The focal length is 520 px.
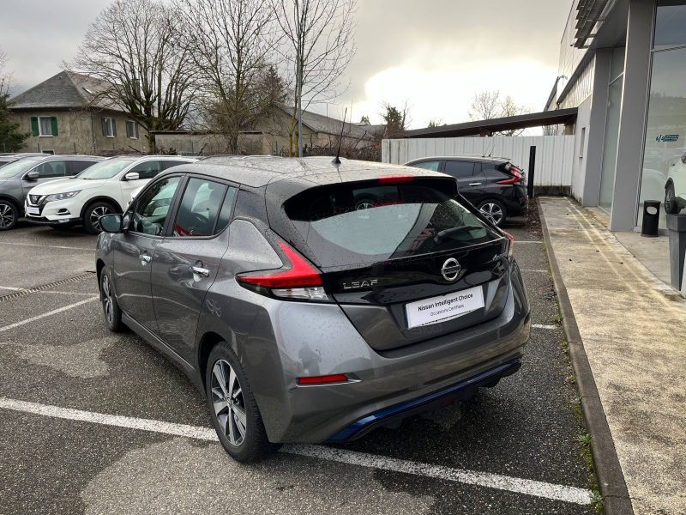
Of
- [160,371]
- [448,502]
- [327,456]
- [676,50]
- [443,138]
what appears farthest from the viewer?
[443,138]

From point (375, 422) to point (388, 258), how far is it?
78 centimetres

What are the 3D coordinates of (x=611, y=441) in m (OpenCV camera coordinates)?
(1.52, 1.04, 2.91)

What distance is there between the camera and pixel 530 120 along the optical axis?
20531 mm

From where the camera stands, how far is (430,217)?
289cm

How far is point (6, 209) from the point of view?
13.0 metres

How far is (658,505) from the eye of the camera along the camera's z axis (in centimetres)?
241

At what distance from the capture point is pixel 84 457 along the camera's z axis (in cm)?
302

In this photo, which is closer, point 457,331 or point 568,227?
point 457,331

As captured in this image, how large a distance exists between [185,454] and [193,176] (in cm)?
180

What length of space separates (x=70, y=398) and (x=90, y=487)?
1.26 meters

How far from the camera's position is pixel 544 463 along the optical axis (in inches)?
112

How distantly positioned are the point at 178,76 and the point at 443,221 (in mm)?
42617

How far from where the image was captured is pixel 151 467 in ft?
9.52

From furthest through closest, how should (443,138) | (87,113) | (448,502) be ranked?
(87,113)
(443,138)
(448,502)

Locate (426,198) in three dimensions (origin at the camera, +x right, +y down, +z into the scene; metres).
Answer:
(0.49, -0.34, 3.02)

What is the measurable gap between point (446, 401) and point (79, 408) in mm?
2602

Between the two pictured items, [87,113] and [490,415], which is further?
[87,113]

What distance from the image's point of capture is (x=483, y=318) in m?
2.81

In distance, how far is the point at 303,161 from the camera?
337 centimetres

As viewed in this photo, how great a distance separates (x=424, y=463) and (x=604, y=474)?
3.02 ft

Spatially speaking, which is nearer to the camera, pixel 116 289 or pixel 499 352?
pixel 499 352

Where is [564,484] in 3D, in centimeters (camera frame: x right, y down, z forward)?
(115, 117, 267)
